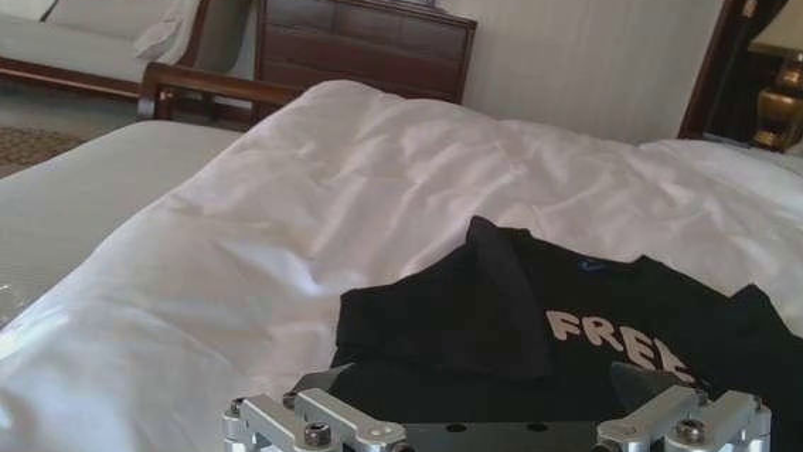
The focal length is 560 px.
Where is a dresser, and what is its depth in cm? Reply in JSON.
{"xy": [322, 33], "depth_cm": 299.0}
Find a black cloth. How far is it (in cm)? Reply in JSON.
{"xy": [511, 330], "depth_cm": 49.8}
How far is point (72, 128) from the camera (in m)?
2.780
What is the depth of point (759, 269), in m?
0.851
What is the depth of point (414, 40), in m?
3.038
